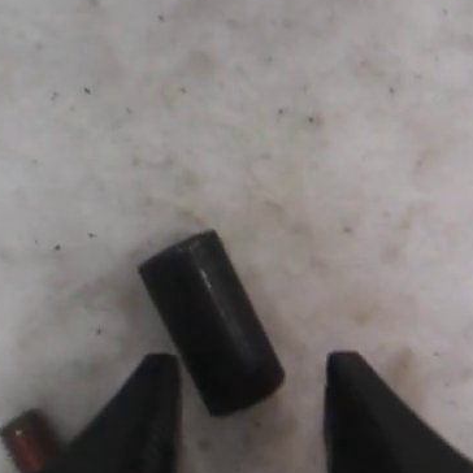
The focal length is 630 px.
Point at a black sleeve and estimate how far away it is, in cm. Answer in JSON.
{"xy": [212, 319], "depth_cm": 12.3}
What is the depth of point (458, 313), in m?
0.145
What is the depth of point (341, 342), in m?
0.142
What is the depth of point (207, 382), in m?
0.125
